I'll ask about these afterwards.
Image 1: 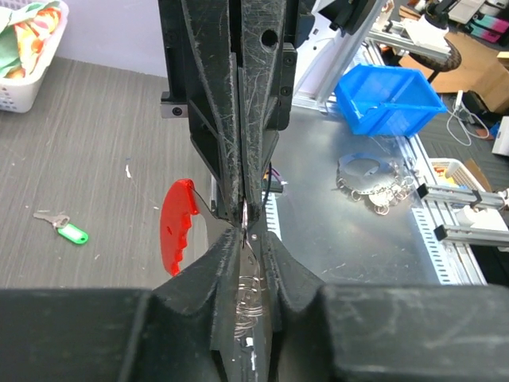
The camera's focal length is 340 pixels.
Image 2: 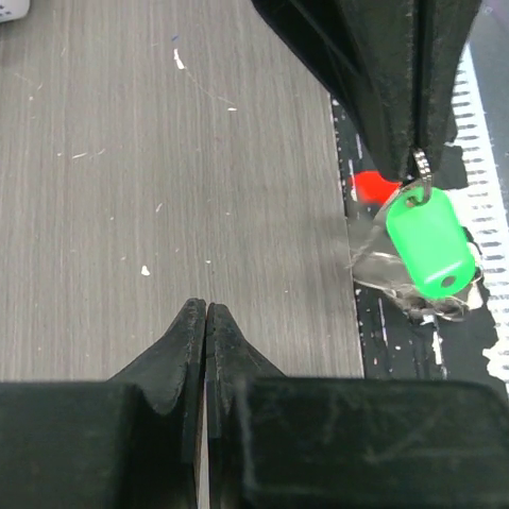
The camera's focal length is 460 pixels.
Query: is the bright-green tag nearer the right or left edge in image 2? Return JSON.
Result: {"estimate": "right"}
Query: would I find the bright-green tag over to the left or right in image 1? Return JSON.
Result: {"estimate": "left"}
